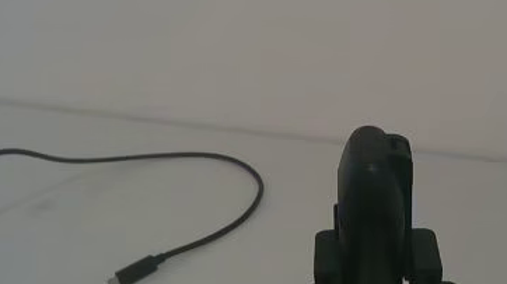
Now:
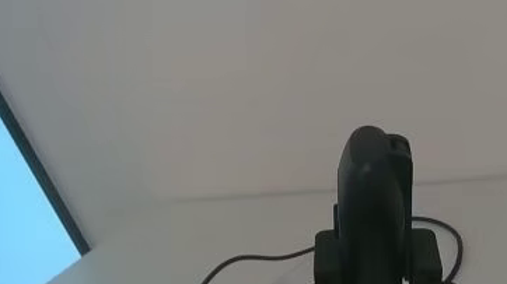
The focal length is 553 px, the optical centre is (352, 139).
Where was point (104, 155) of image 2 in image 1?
out of view
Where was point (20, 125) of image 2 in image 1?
out of view
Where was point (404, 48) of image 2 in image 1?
out of view
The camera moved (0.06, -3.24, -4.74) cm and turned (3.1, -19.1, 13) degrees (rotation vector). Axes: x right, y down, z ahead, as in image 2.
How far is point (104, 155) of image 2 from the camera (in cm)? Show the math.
Same point in image 1: out of view, so can't triangulate
Estimated depth: about 105.1 cm
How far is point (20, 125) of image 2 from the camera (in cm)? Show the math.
Same point in image 1: out of view, so can't triangulate
Estimated depth: about 112.4 cm
